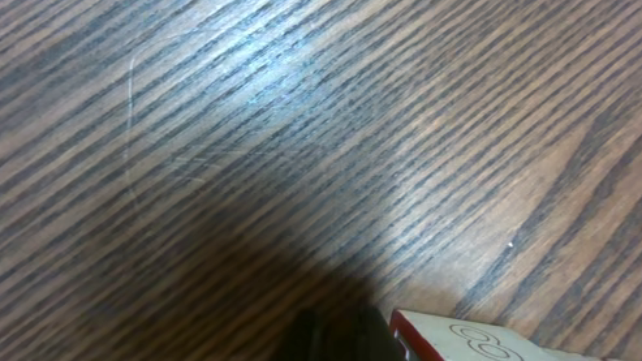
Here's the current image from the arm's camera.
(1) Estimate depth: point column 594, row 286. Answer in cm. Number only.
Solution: 10.9
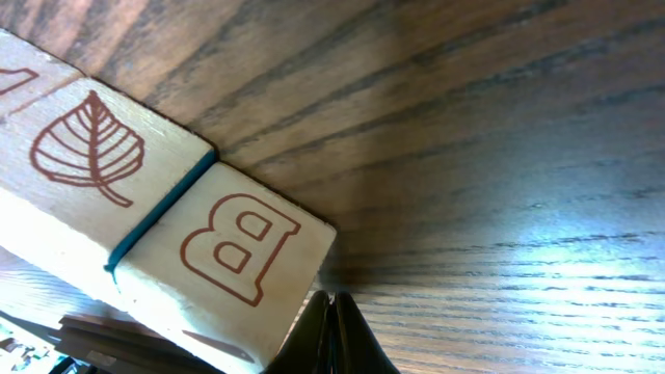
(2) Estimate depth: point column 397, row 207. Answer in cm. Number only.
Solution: 6.5
